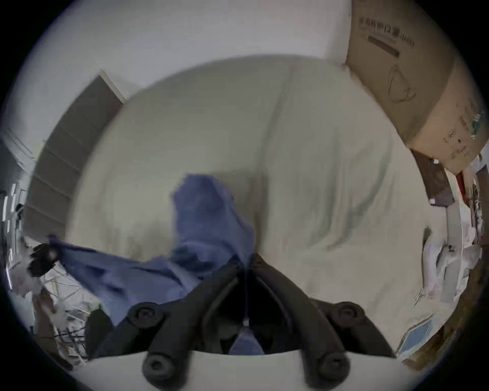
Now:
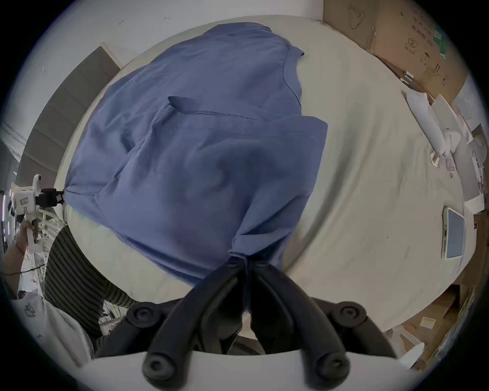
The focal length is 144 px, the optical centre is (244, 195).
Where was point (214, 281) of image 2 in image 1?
on the gripper
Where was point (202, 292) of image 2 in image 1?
on the gripper
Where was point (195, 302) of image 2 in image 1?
on the gripper
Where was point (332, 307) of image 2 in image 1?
on the gripper
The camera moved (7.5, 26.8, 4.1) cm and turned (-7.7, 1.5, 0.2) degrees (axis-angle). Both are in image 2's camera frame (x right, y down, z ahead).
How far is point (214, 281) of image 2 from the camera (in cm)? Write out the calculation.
Same point in image 1: it moves with the camera, so can't triangulate
Depth by eye ≈ 7.1 cm
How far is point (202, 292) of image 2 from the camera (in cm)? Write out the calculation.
Same point in image 1: it moves with the camera, so can't triangulate
Depth by eye ≈ 6.1 cm
